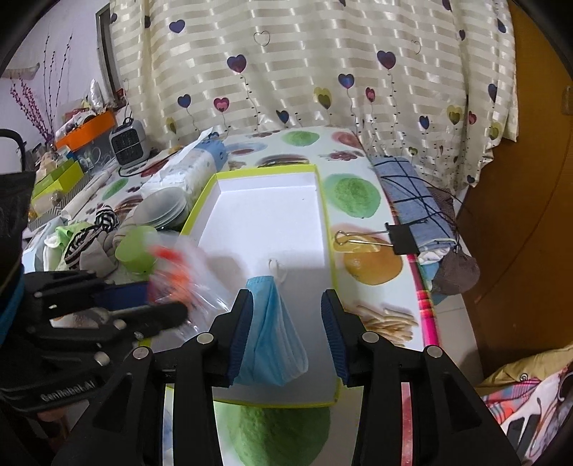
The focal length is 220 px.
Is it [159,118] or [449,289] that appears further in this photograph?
[159,118]

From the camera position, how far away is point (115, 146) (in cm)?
45.8

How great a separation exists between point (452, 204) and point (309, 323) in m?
0.710

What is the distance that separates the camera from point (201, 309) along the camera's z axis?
0.140 meters

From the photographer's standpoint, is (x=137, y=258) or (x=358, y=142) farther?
(x=358, y=142)

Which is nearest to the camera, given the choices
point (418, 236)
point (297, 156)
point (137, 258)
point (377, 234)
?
point (137, 258)

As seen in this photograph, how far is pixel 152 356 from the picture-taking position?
0.062m

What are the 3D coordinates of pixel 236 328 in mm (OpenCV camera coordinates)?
(-20, 37, 86)

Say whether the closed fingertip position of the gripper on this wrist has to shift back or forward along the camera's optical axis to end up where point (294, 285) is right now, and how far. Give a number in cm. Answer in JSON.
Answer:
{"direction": "forward", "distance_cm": 7.0}

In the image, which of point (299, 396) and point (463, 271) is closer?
point (299, 396)

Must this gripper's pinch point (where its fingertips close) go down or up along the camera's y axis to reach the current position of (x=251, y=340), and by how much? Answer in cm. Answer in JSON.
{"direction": "down", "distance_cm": 2.2}

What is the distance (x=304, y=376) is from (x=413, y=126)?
0.767 metres

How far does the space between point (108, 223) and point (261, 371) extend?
33.0cm

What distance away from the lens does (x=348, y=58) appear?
43.5cm

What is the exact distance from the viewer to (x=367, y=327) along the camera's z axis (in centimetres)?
16.2

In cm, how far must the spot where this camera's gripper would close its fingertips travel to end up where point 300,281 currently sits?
7.4

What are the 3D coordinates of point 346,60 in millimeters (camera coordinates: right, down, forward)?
(169, -496, 440)

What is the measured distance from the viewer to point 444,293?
51.2 cm

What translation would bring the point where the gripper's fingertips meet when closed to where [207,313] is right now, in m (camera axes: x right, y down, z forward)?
(-0.055, 0.014, 0.012)

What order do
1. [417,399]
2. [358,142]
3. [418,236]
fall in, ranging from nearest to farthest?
[417,399] < [358,142] < [418,236]

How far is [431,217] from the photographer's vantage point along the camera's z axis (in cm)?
50.5

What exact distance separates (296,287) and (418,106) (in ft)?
2.312

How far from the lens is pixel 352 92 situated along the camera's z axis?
50.2 cm

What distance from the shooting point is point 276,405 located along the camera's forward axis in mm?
103

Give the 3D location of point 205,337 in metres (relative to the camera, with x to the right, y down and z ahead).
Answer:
(-0.031, 0.038, 0.076)

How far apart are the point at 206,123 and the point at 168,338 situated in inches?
25.62

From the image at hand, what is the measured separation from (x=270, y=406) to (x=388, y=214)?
0.248 meters
